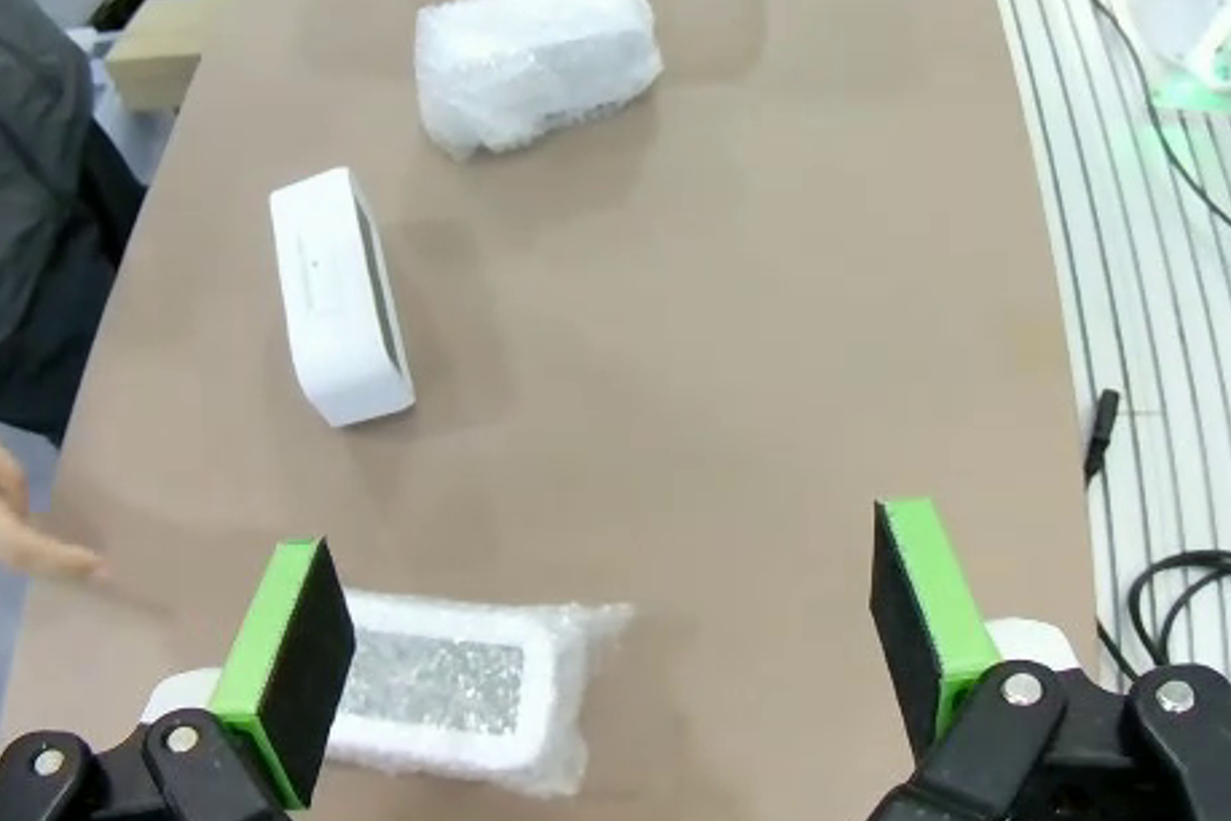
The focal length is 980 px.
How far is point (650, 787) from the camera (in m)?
0.427
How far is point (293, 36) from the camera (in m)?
0.691
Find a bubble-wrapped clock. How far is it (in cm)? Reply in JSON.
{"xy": [446, 693], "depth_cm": 40.3}
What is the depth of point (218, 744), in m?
0.091
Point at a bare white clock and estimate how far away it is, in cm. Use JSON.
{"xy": [341, 296], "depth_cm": 49.2}
